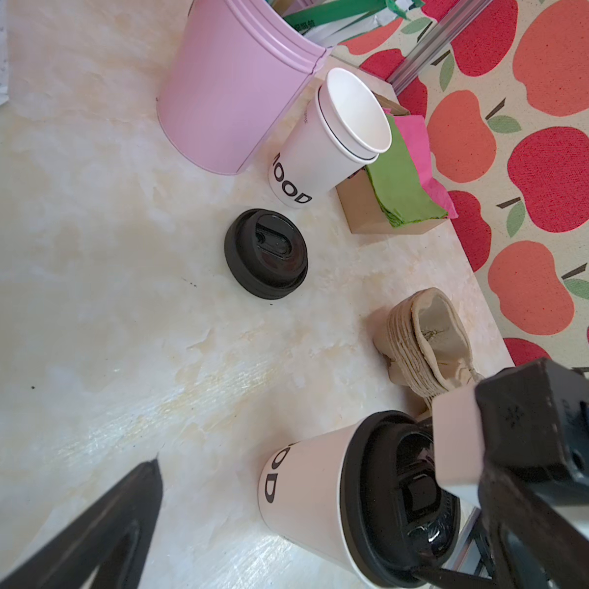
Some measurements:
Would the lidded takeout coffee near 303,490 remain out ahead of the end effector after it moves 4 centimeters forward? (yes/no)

yes

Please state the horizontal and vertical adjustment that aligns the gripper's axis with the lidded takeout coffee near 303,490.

left 0.8 centimeters, down 11.9 centimeters

